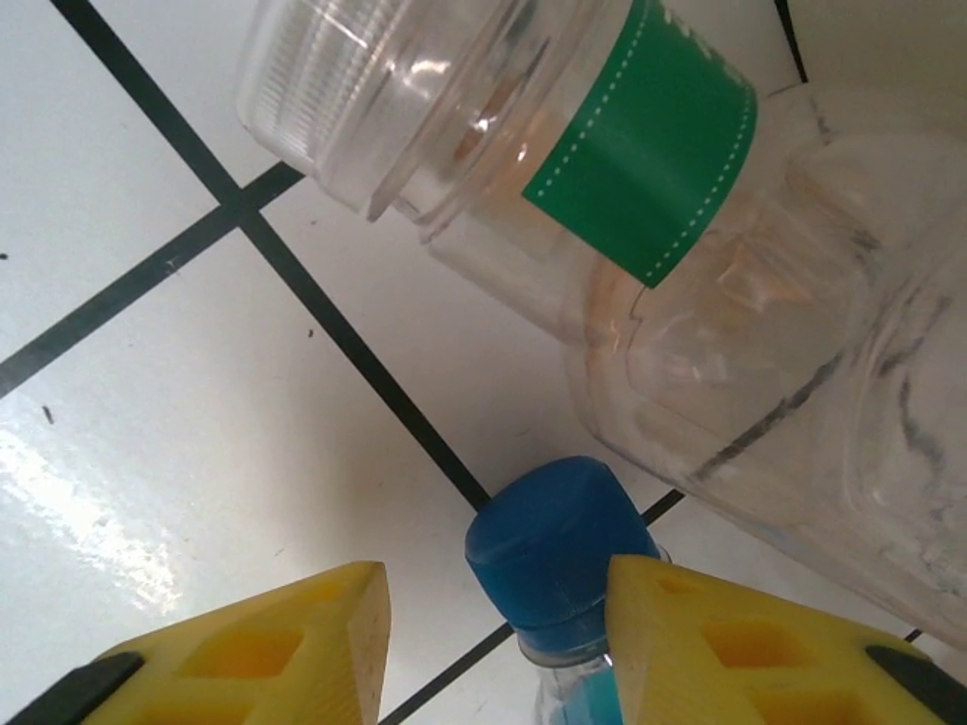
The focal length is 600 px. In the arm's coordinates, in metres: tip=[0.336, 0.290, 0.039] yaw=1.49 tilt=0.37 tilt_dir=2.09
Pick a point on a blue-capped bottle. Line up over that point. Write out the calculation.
Blue-capped bottle: pixel (546, 539)
Spot straight below the gripper: (496, 588)
Offset right in the picture ≈ 0.007 m
Offset up in the picture ≈ 0.009 m
Picture right, in the arm's axes = (cos(yaw), sin(yaw)) = (cos(1.49), sin(1.49)) = (0.081, 0.997)
Picture up, in the arm's axes = (-sin(yaw), cos(yaw)) = (-0.997, 0.081)
Move = offset right · picture right + offset up · picture up = 0.007 · (0.081, 0.997) + 0.009 · (-0.997, 0.081) = (-0.008, 0.008) m
New position = tip + move = (0.336, 0.290) + (-0.008, 0.008) = (0.328, 0.298) m
Distance to move = √((-0.008)² + 0.008²) = 0.011 m
Already lined up (within 0.02 m)? 0.011 < 0.02, so yes
